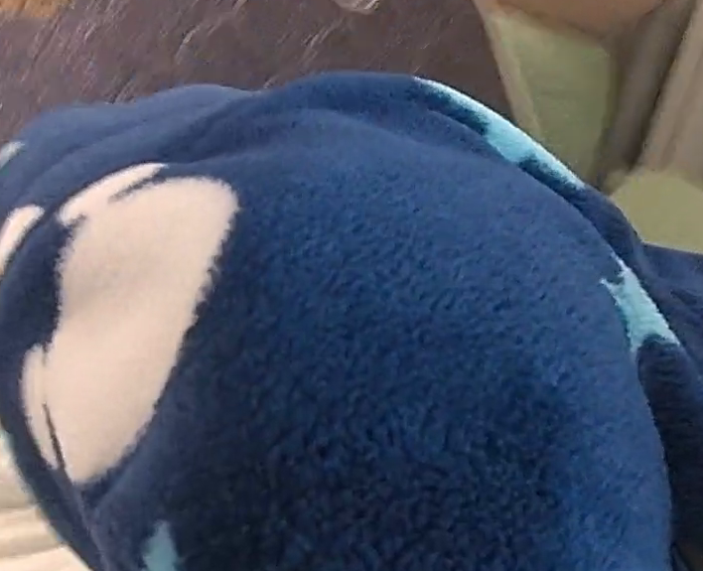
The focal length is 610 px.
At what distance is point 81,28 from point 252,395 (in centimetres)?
61.4

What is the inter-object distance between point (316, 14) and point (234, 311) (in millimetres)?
694

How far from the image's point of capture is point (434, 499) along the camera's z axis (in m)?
0.068

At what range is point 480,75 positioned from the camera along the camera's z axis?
78.7cm

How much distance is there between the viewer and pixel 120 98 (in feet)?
1.775

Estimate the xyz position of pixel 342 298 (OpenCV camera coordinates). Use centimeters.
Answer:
(-0.1, 0.2, 7.9)

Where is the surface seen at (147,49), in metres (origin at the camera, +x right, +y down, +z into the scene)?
(-0.213, -0.247, 0.574)

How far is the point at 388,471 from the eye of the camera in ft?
0.227

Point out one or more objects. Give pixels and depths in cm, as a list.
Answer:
- dark blue fleece garment (430, 459): 7.0 cm

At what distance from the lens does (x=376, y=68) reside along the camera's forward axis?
0.704m

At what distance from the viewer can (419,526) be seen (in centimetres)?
6.7

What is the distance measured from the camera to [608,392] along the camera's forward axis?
81 millimetres

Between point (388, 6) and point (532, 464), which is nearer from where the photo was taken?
point (532, 464)

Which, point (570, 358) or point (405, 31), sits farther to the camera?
point (405, 31)

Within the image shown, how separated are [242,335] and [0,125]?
522 mm

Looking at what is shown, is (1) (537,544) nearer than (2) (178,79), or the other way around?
(1) (537,544)

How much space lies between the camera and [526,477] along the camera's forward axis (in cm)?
7.0
